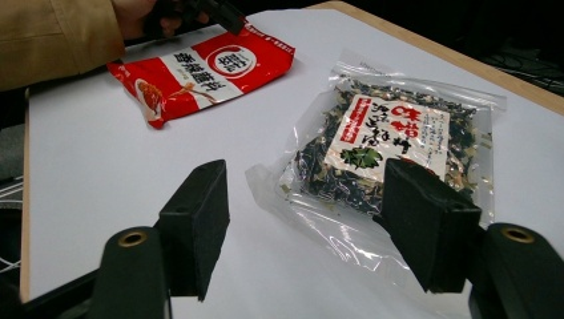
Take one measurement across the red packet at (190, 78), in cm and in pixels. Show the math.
Actual size ≈ 21.0 cm
Edges: (134, 95), (293, 49)
Size in the image = √((293 − 134)² + (95 − 49)²) = 166 px
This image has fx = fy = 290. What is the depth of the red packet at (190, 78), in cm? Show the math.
Distance = focal length × actual size / size in the image = 290 × 21.0 / 166 = 36.7 cm
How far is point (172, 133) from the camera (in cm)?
31.3
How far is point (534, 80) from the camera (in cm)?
149.3
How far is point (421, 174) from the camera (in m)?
0.087
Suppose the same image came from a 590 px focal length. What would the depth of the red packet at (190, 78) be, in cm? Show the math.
Distance = focal length × actual size / size in the image = 590 × 21.0 / 166 = 74.6 cm
